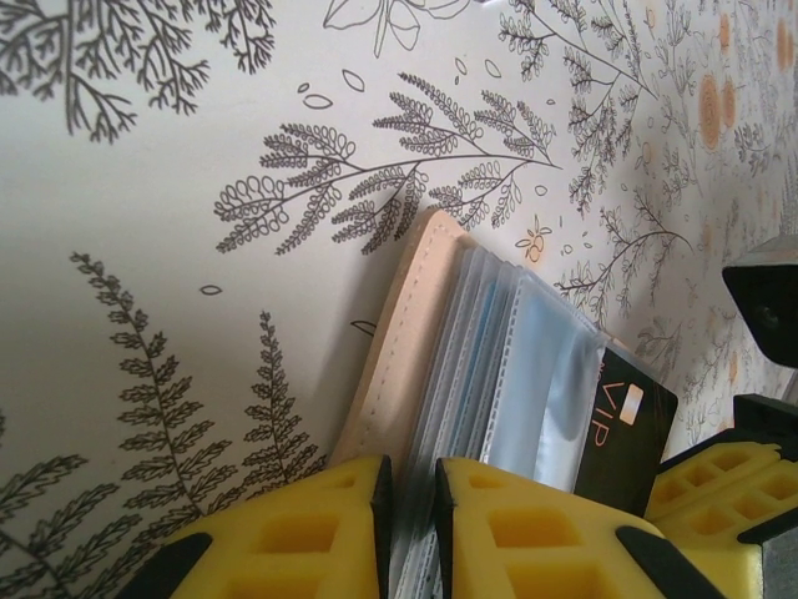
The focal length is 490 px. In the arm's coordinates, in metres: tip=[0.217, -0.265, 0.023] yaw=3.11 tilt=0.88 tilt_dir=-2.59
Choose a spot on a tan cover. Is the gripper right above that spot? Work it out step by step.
Tan cover: at (402, 338)
Going straight down, the gripper lands at: (411, 477)
Gap right in the picture ≈ 0.003 m
Gap up in the picture ≈ 0.026 m
Picture right, in the arm's axes = (cos(yaw), sin(yaw)) = (cos(3.11), sin(3.11)) = (-1.000, 0.032)
Picture up, in the arm's axes = (-sin(yaw), cos(yaw)) = (-0.032, -1.000)
Move = gap right × picture right + gap up × picture up = 0.003 × (-1.000, 0.032) + 0.026 × (-0.032, -1.000) = (-0.004, -0.026) m
New position = tip + move = (0.217, -0.265) + (-0.004, -0.026) = (0.213, -0.291) m
Length of the move = √((-0.004)² + (-0.026)²) = 0.026 m
Lined up (within 0.02 m)? 0.026 ≥ 0.02, so no
